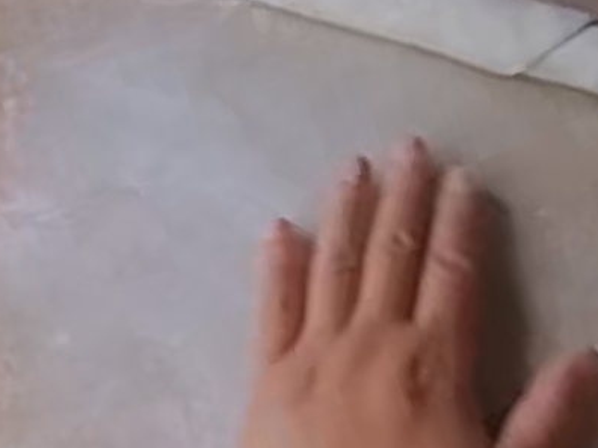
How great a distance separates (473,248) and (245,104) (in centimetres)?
10.7

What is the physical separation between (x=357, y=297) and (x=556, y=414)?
2.97 inches

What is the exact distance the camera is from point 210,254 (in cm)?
41.4

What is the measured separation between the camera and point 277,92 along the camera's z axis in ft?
1.445

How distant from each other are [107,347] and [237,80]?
0.115m

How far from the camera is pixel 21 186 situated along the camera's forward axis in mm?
436

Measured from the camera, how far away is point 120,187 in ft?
1.412

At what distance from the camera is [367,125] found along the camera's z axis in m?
0.429

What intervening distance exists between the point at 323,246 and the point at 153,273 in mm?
63

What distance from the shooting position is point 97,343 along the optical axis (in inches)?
15.94

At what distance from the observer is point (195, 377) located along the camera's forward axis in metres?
0.395

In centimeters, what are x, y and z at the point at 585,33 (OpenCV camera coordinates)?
(10.5, -7.0, 41.9)

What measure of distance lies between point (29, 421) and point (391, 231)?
0.454 ft

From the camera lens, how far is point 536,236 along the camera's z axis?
0.413 metres

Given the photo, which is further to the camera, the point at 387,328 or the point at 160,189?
the point at 160,189

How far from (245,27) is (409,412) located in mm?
181

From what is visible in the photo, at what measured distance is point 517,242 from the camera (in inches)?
16.21

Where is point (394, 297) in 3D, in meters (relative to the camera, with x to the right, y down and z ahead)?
(0.032, 0.025, 0.382)

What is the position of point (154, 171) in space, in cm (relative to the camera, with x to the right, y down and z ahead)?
(-5.3, -2.0, 43.2)
